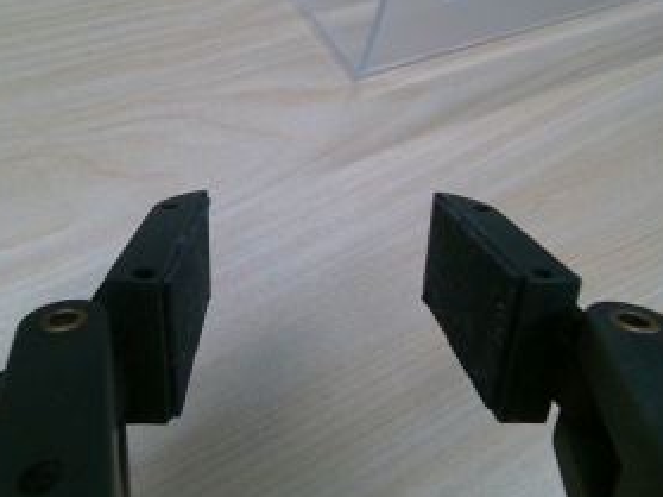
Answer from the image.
Q1. At what distance from the camera does the spot at pixel (24, 203) appear? Measure in millimetres. A rough figure will do. Leave out the unit.
A1. 137

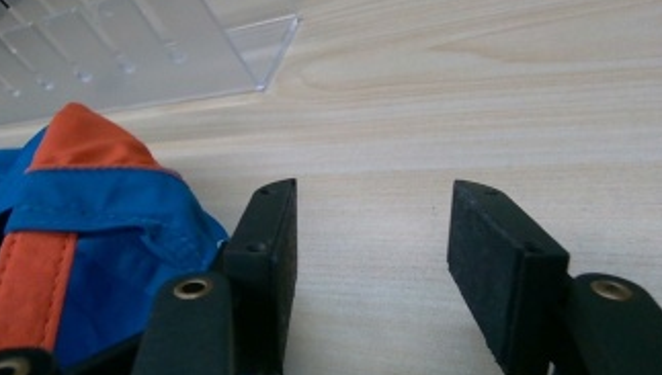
Q2. At what distance from the camera does the cap at (56, 238) appear? Measure in millimetres. A rough figure will do. Leave out the unit.
A2. 105

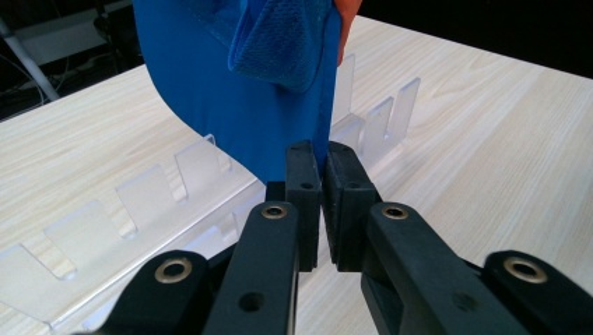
Q3. At what distance from the camera does the spot at pixel (214, 105) appear? Measure in millimetres. A rough figure will do. Leave out the unit.
A3. 191

